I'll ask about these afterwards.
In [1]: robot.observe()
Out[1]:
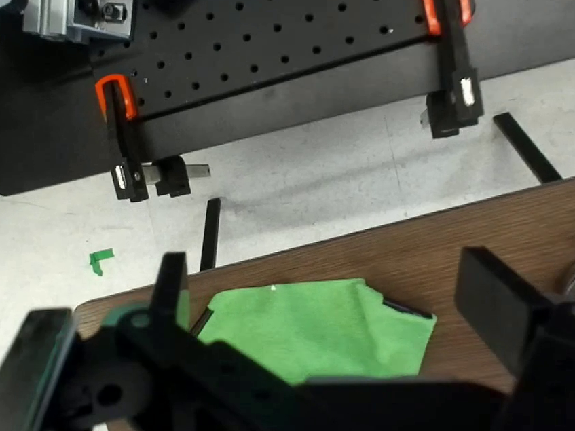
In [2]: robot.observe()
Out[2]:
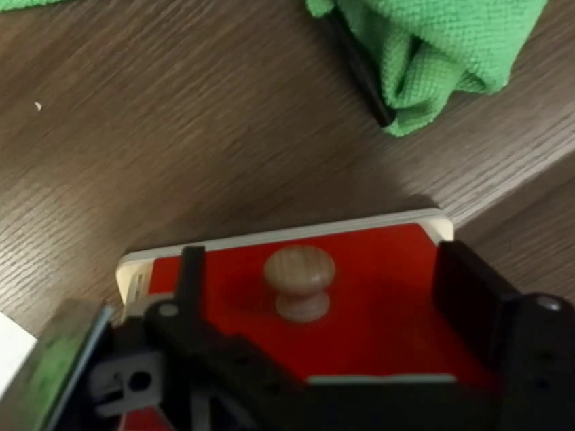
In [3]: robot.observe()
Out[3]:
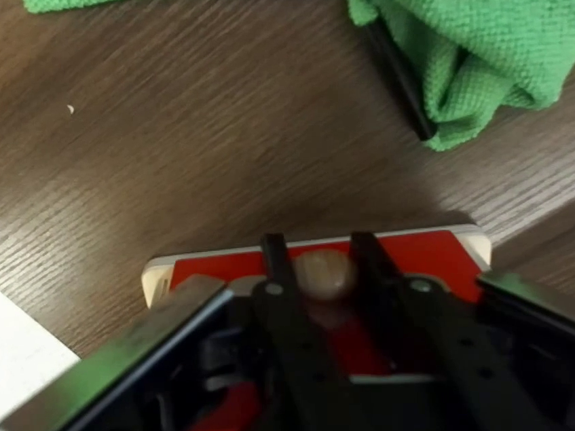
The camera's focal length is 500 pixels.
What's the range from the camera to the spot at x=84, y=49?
17.5 centimeters

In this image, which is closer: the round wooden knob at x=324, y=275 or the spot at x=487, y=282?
the spot at x=487, y=282

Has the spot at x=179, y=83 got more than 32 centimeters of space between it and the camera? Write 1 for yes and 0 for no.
0

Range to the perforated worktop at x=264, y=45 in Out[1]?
38.5 centimeters

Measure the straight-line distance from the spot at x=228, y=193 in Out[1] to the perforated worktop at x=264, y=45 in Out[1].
79.5 centimeters

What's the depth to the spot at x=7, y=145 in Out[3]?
19.1 centimeters

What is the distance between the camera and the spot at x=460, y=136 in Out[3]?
18.4 centimeters

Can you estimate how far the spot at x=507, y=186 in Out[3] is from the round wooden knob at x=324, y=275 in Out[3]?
9.5 centimeters

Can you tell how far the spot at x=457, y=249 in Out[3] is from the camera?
19.2 centimeters

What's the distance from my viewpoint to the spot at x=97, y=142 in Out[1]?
43.4 centimeters

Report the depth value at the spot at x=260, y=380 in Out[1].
8.8 centimeters

